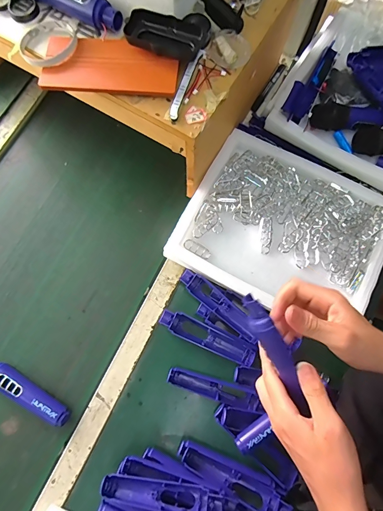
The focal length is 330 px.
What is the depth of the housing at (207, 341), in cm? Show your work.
Opposite edges: (160, 316), (254, 359)
Physical span ≈ 18.3 cm
Span in the image = sqrt((254 - 160)^2 + (359 - 316)^2) = 103 px
Distance = focal length * physical span / span in the image = 330 * 18.3 / 103 = 58.6 cm
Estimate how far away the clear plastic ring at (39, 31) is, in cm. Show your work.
Opposite edges: (19, 43), (77, 43)
Physical span ≈ 8.5 cm
Span in the image = 77 - 19 = 58 px
Distance = focal length * physical span / span in the image = 330 * 8.5 / 58 = 48.4 cm
